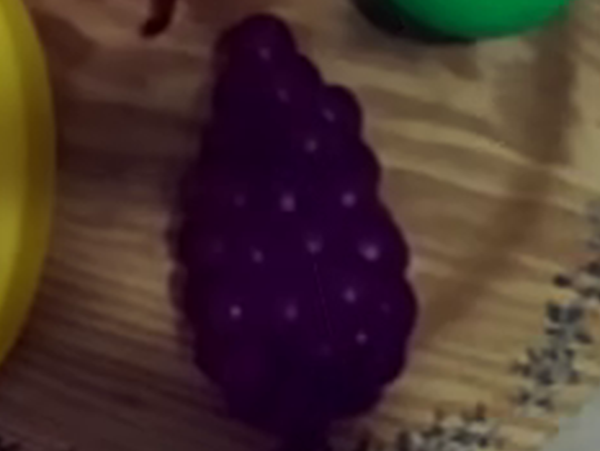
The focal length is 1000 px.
1. camera distance: the surface at [590, 1] less than the surface at [318, 277]? Answer yes or no.
no
2. is the surface at [199, 9] closer than 0.21 metres to the camera
Answer yes or no.
no
3. How far away from the viewer does the surface at [60, 297] sit (metres)? Use a full sentence.
Judging by eye, the surface at [60, 297] is 0.318 metres from the camera.
4. what depth is the surface at [415, 176] at
(Unit: metres) Tell me briefly.
The camera depth at the surface at [415, 176] is 0.323 metres.
5. The surface at [415, 176] to the surface at [382, 449], how far (metres)? Use a full sentence.
Between the surface at [415, 176] and the surface at [382, 449], the distance is 0.089 metres.
6. Work out how far the surface at [145, 346] is from the camera's viewpoint. (Unit: metres) Tell me briefly.
The depth of the surface at [145, 346] is 0.319 metres.
7. Give an estimate of the distance between the surface at [590, 1] and the surface at [60, 297]. (Unit: metres) Use a full sentence.
A straight line from the surface at [590, 1] to the surface at [60, 297] would be 0.199 metres long.
